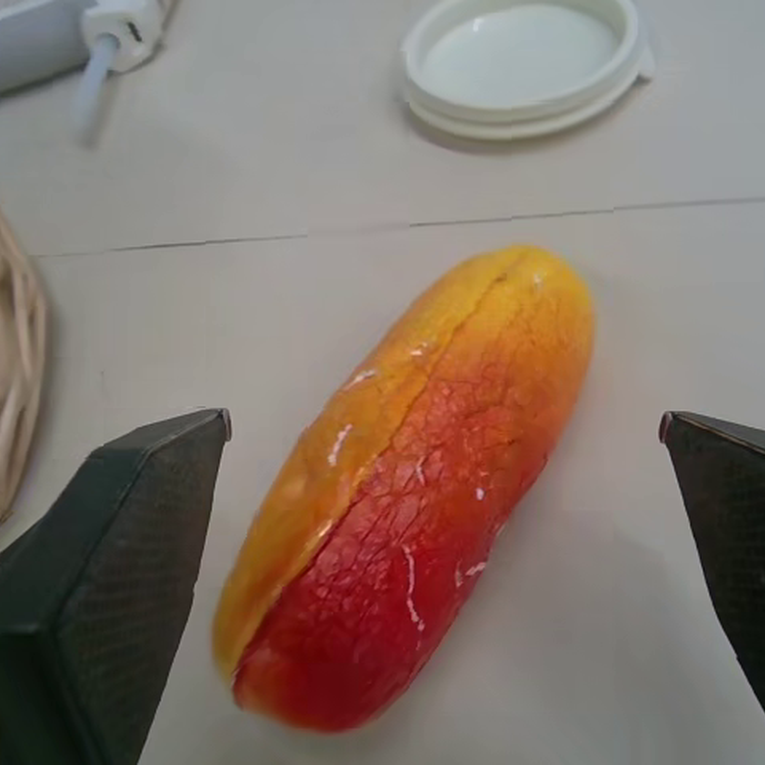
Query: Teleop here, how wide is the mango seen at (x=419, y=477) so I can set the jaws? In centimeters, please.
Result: 4.2 cm
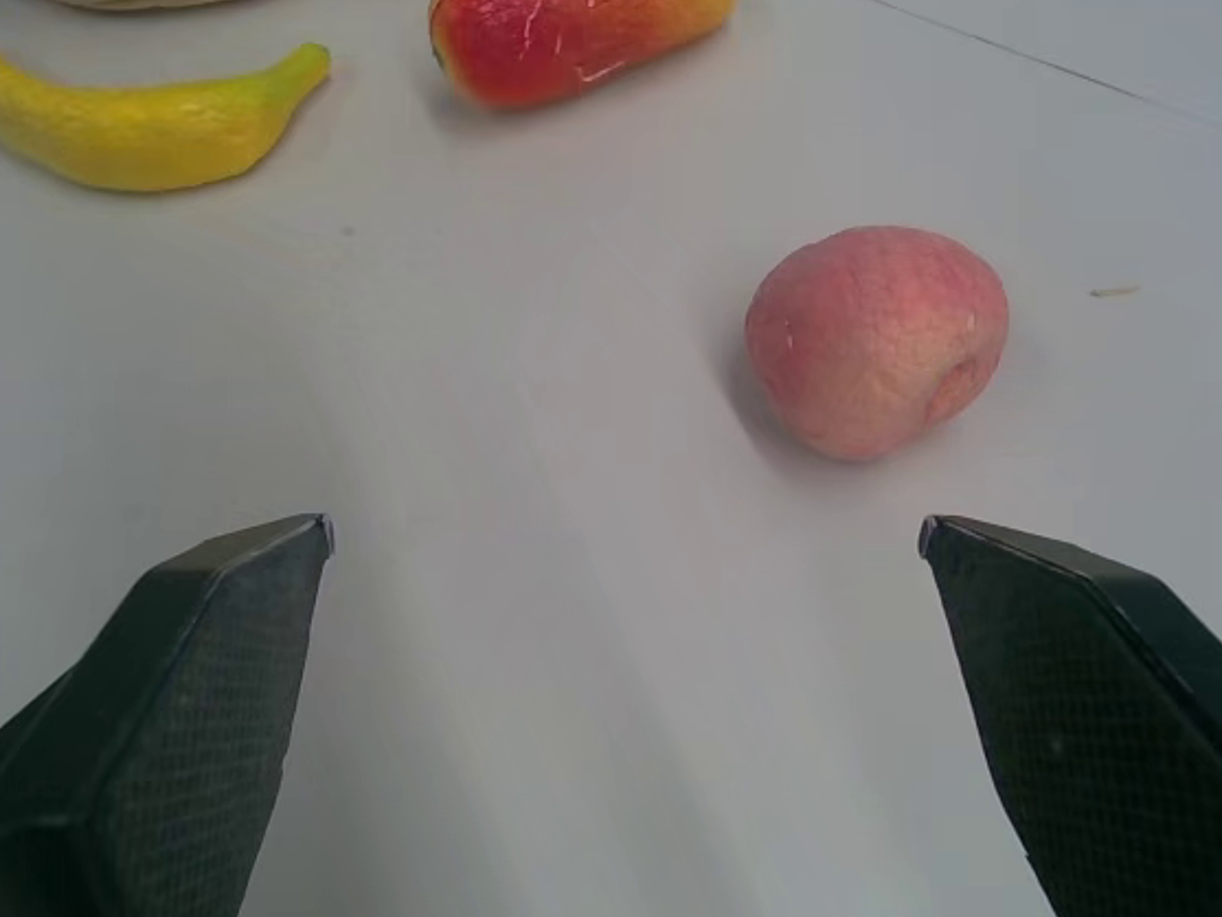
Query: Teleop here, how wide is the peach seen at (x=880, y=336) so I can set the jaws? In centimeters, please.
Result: 5.8 cm
